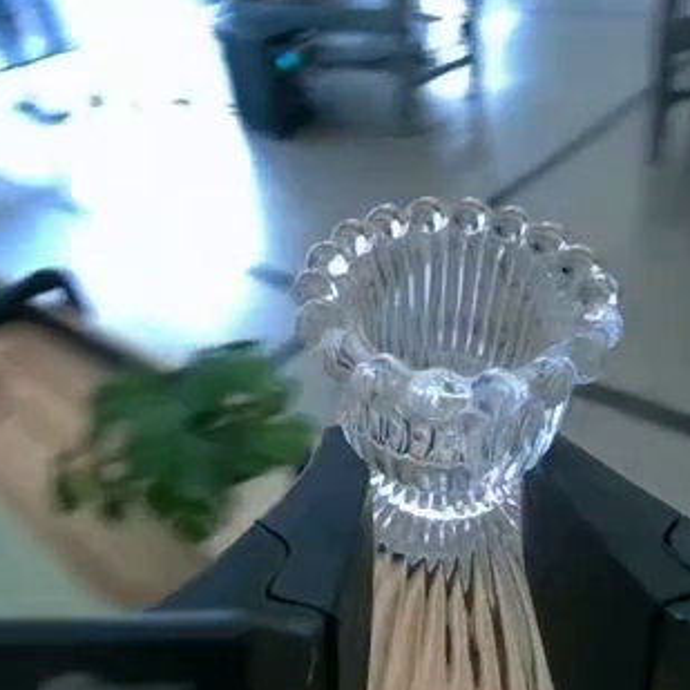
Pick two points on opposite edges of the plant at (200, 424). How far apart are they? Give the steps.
Physical size ~ 13.8 cm
Edges: (96, 508), (274, 365)
Size in the image = sqrt((274 - 96)**2 + (508 - 365)**2) = 228 px
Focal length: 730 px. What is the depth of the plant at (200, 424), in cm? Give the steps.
Distance = focal length * physical size / size in the image = 730 * 13.8 / 228 = 44.2 cm
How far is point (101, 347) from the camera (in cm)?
68.1
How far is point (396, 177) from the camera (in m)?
3.035
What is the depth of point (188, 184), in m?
3.216
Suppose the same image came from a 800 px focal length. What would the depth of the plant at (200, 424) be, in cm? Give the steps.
Distance = focal length * physical size / size in the image = 800 * 13.8 / 228 = 48.4 cm
